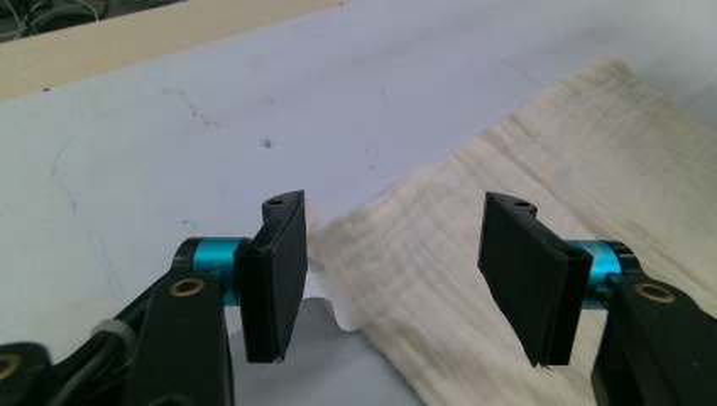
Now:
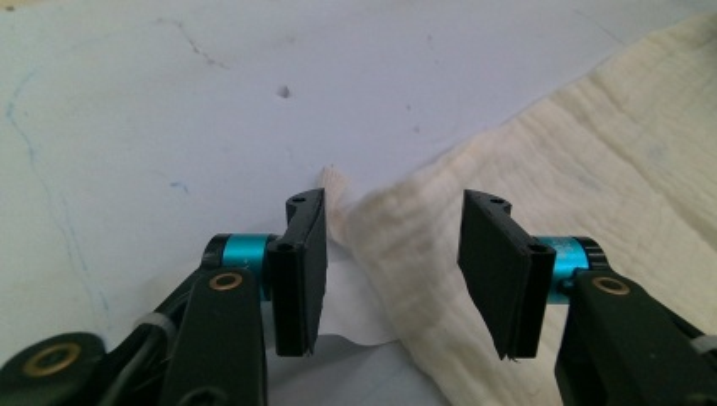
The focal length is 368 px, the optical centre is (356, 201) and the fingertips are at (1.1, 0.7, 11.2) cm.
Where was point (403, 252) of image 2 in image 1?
[359, 262]
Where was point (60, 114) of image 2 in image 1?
[92, 172]
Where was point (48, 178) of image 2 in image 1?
[87, 223]
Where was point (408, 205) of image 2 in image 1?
[360, 228]
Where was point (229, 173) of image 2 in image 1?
[225, 210]
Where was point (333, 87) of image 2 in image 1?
[304, 136]
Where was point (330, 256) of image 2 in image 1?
[306, 269]
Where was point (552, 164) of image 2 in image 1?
[479, 188]
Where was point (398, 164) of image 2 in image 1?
[357, 196]
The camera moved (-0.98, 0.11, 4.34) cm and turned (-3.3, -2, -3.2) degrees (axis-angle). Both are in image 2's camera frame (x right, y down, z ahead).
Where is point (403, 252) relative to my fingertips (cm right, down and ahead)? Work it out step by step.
Match in image 1: (359, 262)
Lens distortion: small
With the camera's turn undone = (359, 262) rotated by (3.3, 2, 3.2) degrees = (369, 241)
Parallax in x = 369 - 403 = -34 px
Pixels from centre = 369 - 356 = 13 px
Depth = (focal length · move right - pixels from centre · move ahead) / parallax = (368 · (-0.98) - 13 · 4.34) / (-34) = (-360.64 - 56.42) / (-34) = -417.06 / (-34) = 12.3 cm
Right of the camera = (x - centre x) · depth / focal length = (403 - 356) · 12.3 / 368 = 1.6 cm
Down from the camera = (y - centre y) · depth / focal length = (252 - 201) · 12.3 / 368 = 1.7 cm
Offset = (right, down, depth) - fingertips = (1.6, 1.7, 12.3) - (1.1, 0.7, 11.2) = (0.5, 1.0, 1.1) cm
Between the fingers? maybe
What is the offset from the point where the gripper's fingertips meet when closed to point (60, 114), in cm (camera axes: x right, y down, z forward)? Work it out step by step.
Match in image 1: (92, 172)
Lens distortion: small
With the camera's turn undone = (92, 172) rotated by (3.3, 2, 3.2) degrees = (112, 137)
Parallax in x = 112 - 60 = 52 px
Pixels from centre = 112 - 356 = -244 px
Depth = (focal length · move right - pixels from centre · move ahead) / parallax = (368 · (-0.98) - (-244) · 4.34) / 52 = (-360.64 - (-1058.96)) / 52 = 698.32 / 52 = 13.4 cm
Right of the camera ≈ -11.0 cm
Down from the camera ≈ -3.2 cm
Offset = (right, down, depth) - fingertips = (-11.0, -3.2, 13.4) - (1.1, 0.7, 11.2) = (-12.1, -3.9, 2.2) cm
Between the fingers? no
